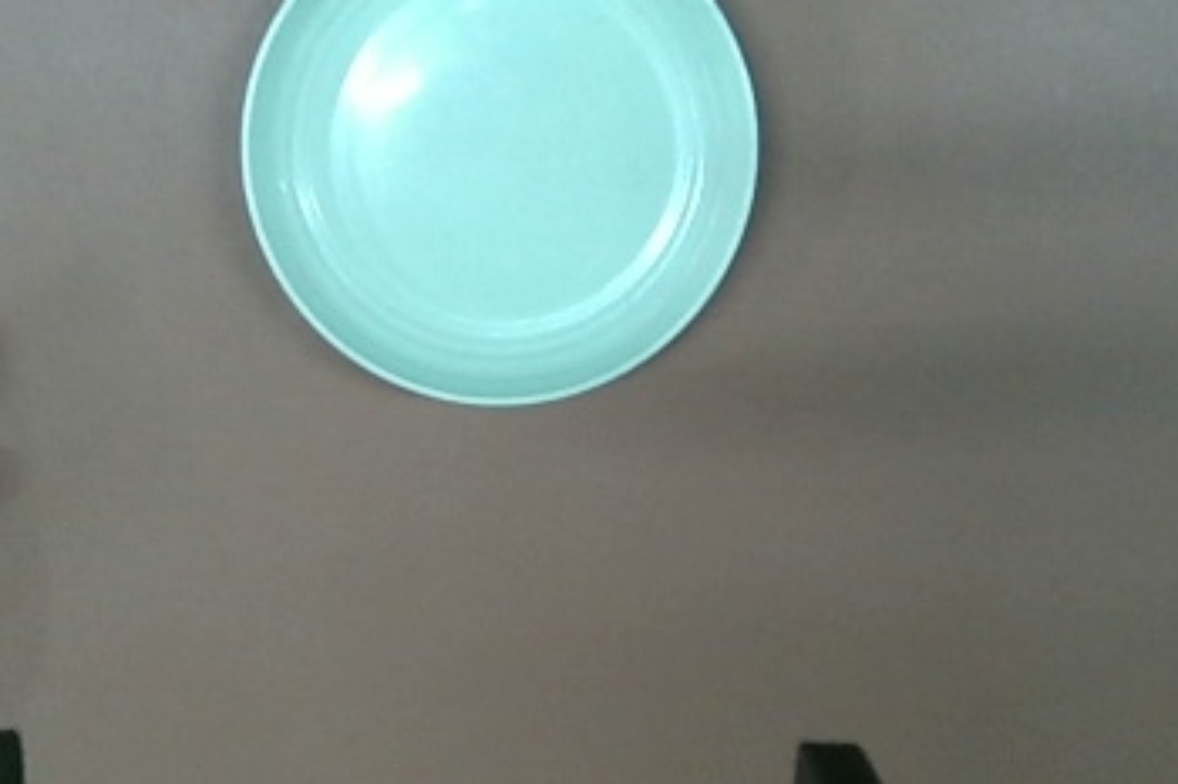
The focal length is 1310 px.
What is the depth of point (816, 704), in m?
0.567
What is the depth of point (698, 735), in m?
0.570
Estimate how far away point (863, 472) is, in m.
0.549
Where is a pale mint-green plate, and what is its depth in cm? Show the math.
Position in the image: (496, 95)
Endpoints: (244, 144), (755, 144)
Size in the image = 755 - 244 = 511 px
Real size: about 19.8 cm
Depth = focal length * real size / size in the image = 1310 * 19.8 / 511 = 50.8 cm
